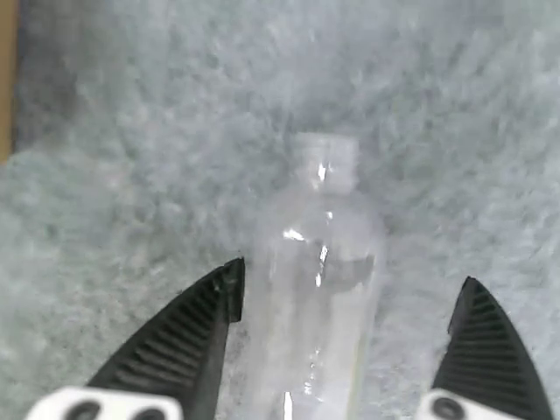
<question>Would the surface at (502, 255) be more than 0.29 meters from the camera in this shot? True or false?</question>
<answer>False</answer>
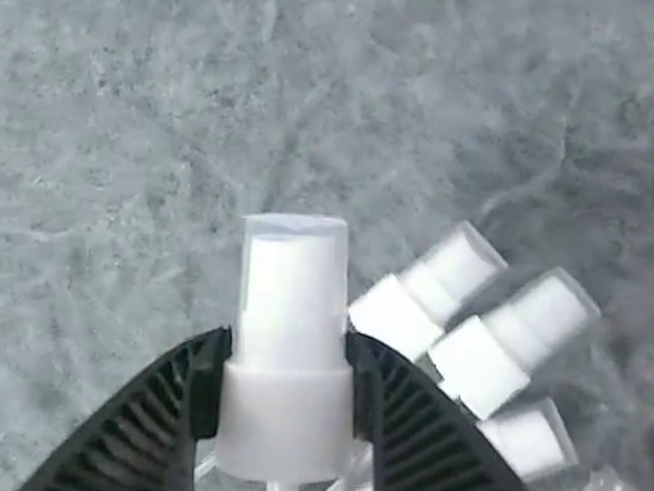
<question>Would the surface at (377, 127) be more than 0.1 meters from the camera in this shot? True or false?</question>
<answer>True</answer>
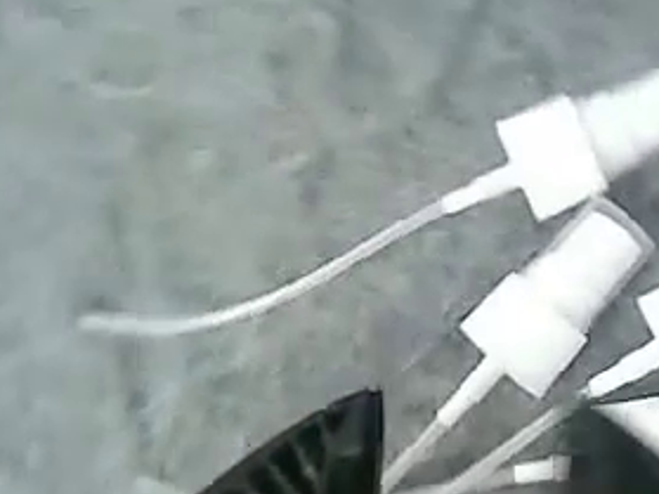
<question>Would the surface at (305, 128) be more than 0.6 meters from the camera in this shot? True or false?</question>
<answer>False</answer>
